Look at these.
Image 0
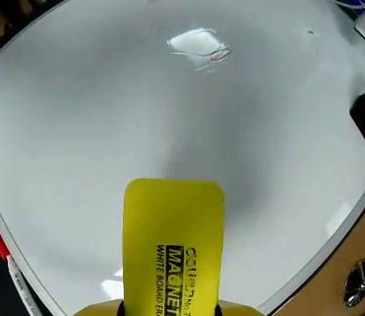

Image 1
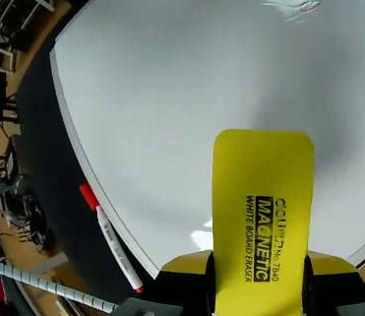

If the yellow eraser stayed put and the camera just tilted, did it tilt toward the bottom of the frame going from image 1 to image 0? No
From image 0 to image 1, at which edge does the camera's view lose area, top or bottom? Top
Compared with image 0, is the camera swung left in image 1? Yes
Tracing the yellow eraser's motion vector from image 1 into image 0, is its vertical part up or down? Down
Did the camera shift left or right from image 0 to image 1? Left
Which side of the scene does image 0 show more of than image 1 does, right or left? Right
